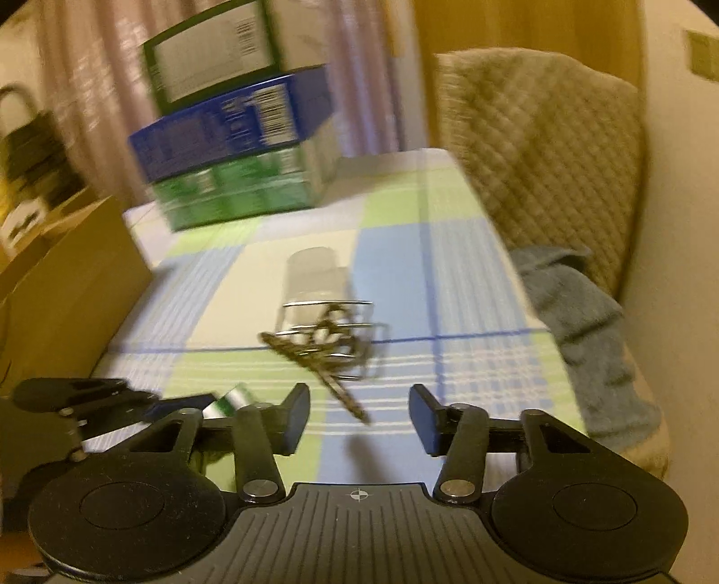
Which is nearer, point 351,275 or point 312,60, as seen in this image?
point 351,275

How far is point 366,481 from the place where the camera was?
176 mm

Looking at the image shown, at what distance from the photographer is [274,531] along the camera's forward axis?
0.150 ft

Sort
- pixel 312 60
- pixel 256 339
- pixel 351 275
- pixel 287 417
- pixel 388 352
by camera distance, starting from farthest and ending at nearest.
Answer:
pixel 312 60
pixel 351 275
pixel 256 339
pixel 388 352
pixel 287 417

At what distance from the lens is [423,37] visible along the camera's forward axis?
0.42 metres

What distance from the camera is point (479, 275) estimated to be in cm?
29.1

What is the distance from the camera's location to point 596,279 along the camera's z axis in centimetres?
60.2

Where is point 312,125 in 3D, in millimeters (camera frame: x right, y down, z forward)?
(-61, -252, 404)

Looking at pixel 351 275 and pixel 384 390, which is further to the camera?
pixel 351 275

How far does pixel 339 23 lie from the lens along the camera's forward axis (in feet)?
3.21

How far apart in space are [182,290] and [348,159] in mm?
397

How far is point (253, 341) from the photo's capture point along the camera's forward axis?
0.911 ft

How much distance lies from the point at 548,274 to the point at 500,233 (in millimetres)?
129

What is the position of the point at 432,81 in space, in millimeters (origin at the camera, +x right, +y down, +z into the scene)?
(130, -402, 480)

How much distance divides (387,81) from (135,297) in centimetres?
124.4

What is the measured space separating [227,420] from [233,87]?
412mm

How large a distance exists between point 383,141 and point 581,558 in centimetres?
149.6

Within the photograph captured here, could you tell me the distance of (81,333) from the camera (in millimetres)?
269

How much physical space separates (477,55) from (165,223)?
625 mm

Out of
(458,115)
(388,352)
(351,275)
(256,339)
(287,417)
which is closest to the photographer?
(287,417)

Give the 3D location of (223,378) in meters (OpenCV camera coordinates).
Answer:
(-0.109, 0.054, 0.253)

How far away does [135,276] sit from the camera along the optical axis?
36.2cm

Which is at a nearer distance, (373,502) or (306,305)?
(373,502)
